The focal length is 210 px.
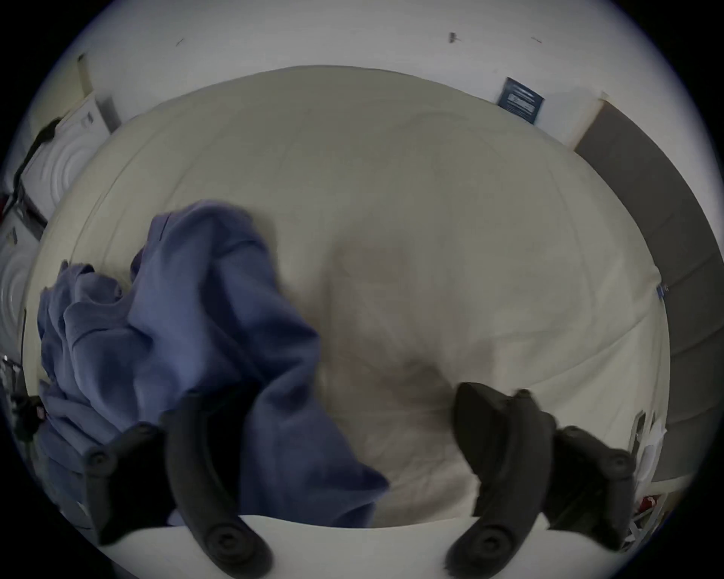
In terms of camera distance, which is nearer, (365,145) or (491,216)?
(491,216)

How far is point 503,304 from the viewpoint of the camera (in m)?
0.117

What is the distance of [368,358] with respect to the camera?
0.324 feet

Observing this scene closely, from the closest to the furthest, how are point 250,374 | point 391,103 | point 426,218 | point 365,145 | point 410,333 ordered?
point 250,374 < point 410,333 < point 426,218 < point 365,145 < point 391,103

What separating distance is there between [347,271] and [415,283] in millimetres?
38

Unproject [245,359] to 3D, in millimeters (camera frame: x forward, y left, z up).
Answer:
(85, 53, -31)

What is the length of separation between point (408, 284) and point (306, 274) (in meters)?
0.056

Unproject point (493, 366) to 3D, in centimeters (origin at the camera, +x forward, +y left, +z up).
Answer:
(10.2, -7.4, -4.4)

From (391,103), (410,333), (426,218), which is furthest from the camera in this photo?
(391,103)

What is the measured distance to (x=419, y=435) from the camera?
8.6cm

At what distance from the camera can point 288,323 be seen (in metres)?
0.092

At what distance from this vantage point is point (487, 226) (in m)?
0.141

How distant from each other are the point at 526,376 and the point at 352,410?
107 millimetres

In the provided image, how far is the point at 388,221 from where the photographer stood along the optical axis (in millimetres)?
132

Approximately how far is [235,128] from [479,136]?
1.033ft

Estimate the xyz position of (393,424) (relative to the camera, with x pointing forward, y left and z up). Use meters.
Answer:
(0.087, -0.015, -0.063)

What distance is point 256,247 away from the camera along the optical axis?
0.349ft

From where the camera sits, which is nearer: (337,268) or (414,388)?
(414,388)

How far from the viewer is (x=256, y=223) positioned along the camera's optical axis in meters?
0.123

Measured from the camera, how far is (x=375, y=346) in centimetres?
10.1

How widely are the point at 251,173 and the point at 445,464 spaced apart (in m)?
0.236

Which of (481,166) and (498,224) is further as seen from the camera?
(481,166)

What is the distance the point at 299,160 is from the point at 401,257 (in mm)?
120
